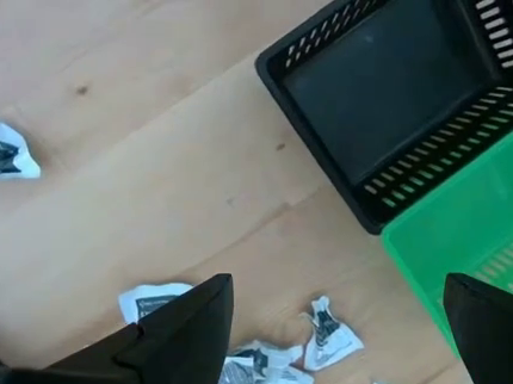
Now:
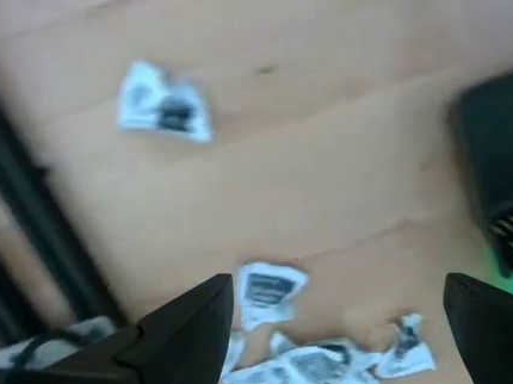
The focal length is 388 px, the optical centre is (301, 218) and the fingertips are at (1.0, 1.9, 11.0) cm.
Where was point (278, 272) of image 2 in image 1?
[165, 290]
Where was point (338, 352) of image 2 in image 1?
[251, 356]
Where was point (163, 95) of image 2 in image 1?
out of view
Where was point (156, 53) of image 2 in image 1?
out of view
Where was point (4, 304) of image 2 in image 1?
out of view
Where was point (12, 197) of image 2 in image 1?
out of view
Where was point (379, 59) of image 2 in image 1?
[193, 51]
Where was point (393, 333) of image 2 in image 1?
[308, 322]
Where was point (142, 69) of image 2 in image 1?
out of view
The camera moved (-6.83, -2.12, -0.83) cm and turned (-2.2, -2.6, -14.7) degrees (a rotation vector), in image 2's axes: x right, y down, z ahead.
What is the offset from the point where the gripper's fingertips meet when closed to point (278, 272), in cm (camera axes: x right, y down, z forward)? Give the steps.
Same point in image 1: (165, 290)
Lens distortion: small
With the camera's turn undone = (165, 290) rotated by (2.2, 2.6, 14.7) degrees = (173, 240)
Disparity in x = 173 − 278 = -105 px
Pixels from centre = 173 − 301 = -128 px
Depth = (focal length × move right − pixels from centre × move ahead) / disparity = (388 × (-6.83) − (-128) × (-0.83)) / (-105) = (-2650.04 − 106.24) / (-105) = -2756.28 / (-105) = 26.3 cm
Right of the camera = (x − centre x) × depth / focal length = (278 − 301) × 26.3 / 388 = -1.6 cm
Down from the camera = (y − centre y) × depth / focal length = (272 − 218) × 26.3 / 388 = 3.7 cm
From the fingertips = (right, down, depth) − fingertips = (-1.6, 3.7, 26.3) − (1.0, 1.9, 11.0) = (-2.6, 1.8, 15.3) cm
Is that point where the fingertips would close? no
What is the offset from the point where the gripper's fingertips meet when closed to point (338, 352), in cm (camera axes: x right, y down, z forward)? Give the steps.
Same point in image 1: (251, 356)
Lens distortion: small
With the camera's turn undone = (251, 356) rotated by (2.2, 2.6, 14.7) degrees = (238, 324)
Disparity in x = 238 − 338 = -100 px
Pixels from centre = 238 − 301 = -63 px
Depth = (focal length × move right − pixels from centre × move ahead) / disparity = (388 × (-6.83) − (-63) × (-0.83)) / (-100) = (-2650.04 − 52.29) / (-100) = -2702.33 / (-100) = 27.0 cm
Right of the camera = (x − centre x) × depth / focal length = (338 − 301) × 27.0 / 388 = 2.6 cm
Down from the camera = (y − centre y) × depth / focal length = (352 − 218) × 27.0 / 388 = 9.3 cm
From the fingertips = (right, down, depth) − fingertips = (2.6, 9.3, 27.0) − (1.0, 1.9, 11.0) = (1.6, 7.4, 16.0) cm
Is that point where the fingertips would close? no
